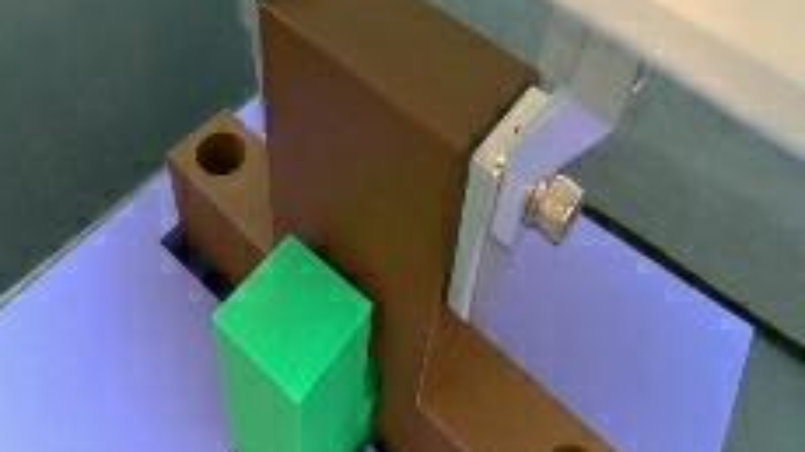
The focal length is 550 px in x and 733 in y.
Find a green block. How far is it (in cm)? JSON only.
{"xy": [292, 341], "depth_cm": 13.7}
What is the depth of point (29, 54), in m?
0.259
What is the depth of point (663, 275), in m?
0.231
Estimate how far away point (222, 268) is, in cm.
21.7
